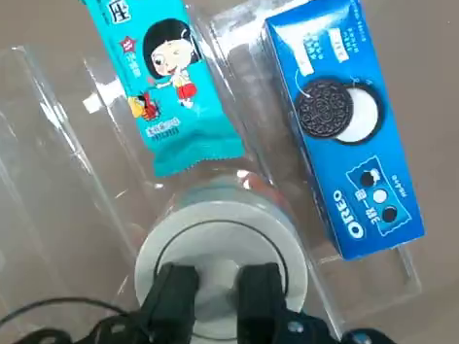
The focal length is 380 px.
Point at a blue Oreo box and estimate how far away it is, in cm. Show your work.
Location: (320, 39)
Opposite edges: (308, 2), (381, 249)
Size in the image = √((381 - 308)² + (249 - 2)²) = 258 px
Physical size ≈ 17.3 cm
Depth = focal length × physical size / size in the image = 380 × 17.3 / 258 = 25.5 cm
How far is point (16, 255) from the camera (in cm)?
34.0
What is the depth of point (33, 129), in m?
0.32
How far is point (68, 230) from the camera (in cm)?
33.8
